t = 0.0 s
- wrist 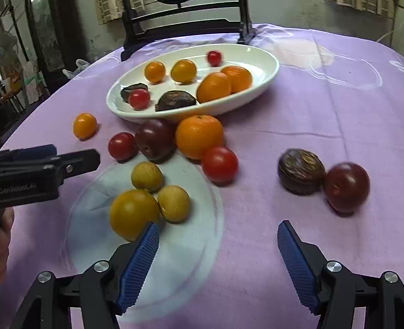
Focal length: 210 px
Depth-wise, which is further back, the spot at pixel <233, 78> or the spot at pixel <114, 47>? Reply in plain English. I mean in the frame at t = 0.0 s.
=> The spot at pixel <114, 47>, by depth.
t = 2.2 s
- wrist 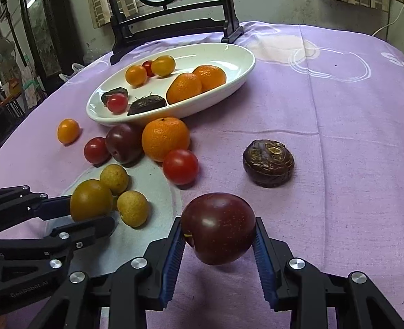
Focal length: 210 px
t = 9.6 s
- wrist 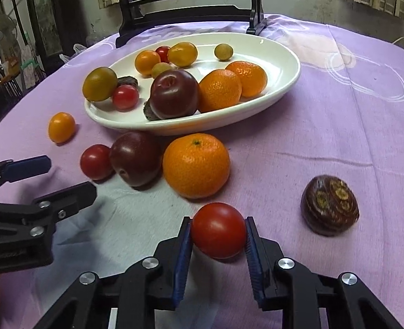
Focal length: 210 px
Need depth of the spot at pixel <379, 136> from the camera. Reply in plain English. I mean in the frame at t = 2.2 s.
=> It's 164 mm away.
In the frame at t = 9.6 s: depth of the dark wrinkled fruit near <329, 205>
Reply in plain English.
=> It's about 108 mm away.
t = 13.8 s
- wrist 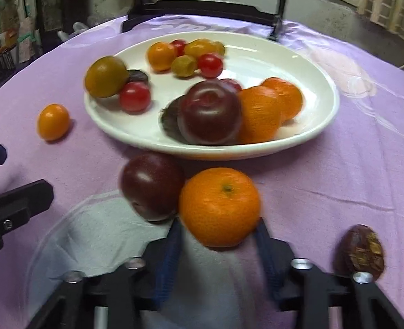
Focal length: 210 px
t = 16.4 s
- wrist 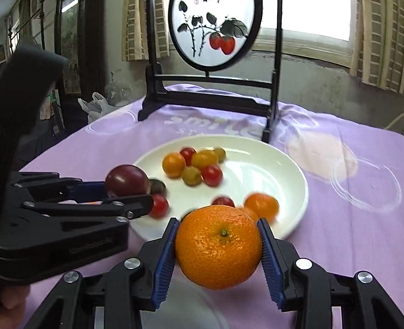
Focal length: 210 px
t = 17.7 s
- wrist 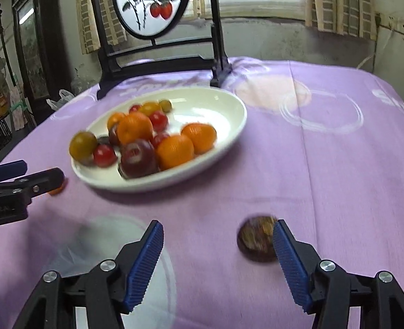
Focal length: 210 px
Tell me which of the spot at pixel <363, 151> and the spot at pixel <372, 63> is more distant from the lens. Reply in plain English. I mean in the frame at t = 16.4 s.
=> That's the spot at pixel <372, 63>.
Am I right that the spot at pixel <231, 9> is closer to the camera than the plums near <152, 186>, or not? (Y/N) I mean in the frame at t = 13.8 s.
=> N
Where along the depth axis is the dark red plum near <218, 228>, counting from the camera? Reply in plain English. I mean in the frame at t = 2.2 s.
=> It's about 95 mm away.
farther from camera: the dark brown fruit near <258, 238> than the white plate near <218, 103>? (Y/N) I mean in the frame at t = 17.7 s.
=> N
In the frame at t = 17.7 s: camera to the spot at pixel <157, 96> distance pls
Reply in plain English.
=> Looks like 383 mm.
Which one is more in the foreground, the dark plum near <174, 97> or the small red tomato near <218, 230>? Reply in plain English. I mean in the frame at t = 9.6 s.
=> the small red tomato
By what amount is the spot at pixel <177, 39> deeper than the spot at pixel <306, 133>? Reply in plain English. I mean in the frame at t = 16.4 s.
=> About 82 mm.
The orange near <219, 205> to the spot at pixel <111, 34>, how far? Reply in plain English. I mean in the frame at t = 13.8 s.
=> Around 489 mm, point to point.
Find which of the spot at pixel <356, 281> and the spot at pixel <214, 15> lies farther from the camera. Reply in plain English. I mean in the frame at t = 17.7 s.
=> The spot at pixel <214, 15> is farther.
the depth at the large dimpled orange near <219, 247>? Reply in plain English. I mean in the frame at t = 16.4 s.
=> It's about 92 mm away.
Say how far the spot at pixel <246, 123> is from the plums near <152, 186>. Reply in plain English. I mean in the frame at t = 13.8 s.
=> My estimate is 71 mm.
